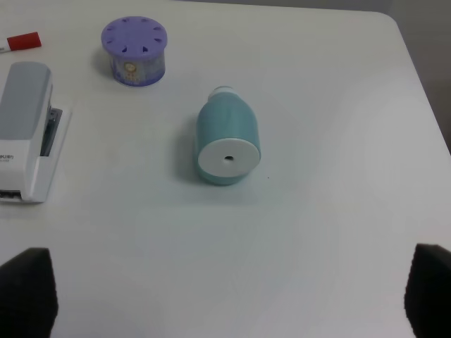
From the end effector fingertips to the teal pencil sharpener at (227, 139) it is 26 cm.
